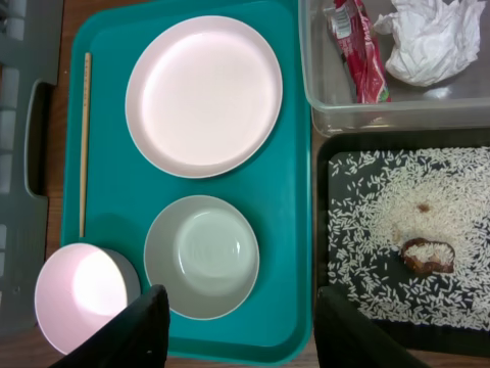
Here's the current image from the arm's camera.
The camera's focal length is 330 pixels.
Q1. the rice less than 20 centimeters from the end effector fingertips
A1. no

Q2. Compared with the jaws, is the wrapper on the left or the right? Reply in plain English.
A2. Should be right.

Q3. Looking at the image, is the teal tray at column 296, row 204 situated on the gripper's left or right? Reply in plain English.
A3. My answer: right.

Q4. Quick one: fingertip distance to the bowl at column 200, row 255? Reply in plain English.
A4. About 28.1 centimeters.

Q5. What's the remaining forward stroke to the plate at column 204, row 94? Reply in plain English.
A5. Roughly 32.2 centimeters.

Q6. How far are the pincers' tips from the black tray at column 322, row 204? Reply in plain English.
A6. Roughly 25.9 centimeters.

